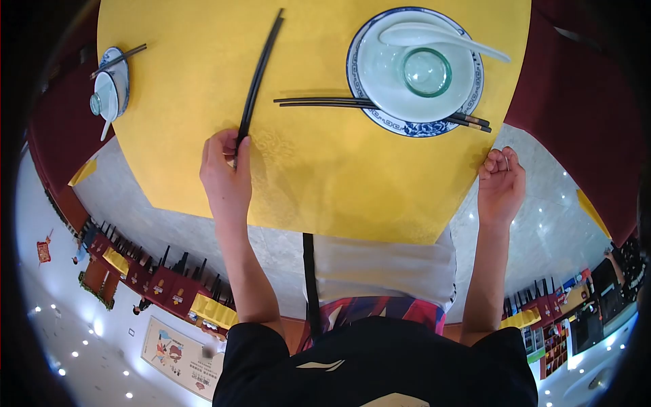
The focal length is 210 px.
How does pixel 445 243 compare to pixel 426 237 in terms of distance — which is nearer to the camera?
pixel 426 237

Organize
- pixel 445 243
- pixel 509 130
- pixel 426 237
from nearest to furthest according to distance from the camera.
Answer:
pixel 426 237, pixel 445 243, pixel 509 130

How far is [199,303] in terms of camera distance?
229.5 centimetres

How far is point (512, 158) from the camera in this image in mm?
208

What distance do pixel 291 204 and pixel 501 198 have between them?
36.1 cm

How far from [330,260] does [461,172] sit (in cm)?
36.0

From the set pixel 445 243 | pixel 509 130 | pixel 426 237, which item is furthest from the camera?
pixel 509 130

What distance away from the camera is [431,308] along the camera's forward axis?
42.1 cm

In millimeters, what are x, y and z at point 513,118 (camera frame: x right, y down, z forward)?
(548, -277, 422)

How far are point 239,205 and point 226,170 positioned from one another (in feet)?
0.17

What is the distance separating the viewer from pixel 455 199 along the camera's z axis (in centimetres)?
32.5

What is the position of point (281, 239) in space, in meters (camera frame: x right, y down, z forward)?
(-0.520, 0.291, 1.896)

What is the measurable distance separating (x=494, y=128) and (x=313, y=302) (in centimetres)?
51.8

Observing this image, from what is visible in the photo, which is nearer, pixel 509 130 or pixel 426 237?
pixel 426 237

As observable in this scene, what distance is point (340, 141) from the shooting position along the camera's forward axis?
27.4cm

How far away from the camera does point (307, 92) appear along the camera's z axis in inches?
8.94

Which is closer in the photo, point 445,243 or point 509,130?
point 445,243

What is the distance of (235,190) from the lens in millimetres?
255

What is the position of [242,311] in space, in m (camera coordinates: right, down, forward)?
(-0.169, 0.184, 0.313)

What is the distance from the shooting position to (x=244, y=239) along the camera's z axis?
0.931 ft

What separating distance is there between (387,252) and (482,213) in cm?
26.1

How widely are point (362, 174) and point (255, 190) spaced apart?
0.19 meters

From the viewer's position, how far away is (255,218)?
42.4 cm
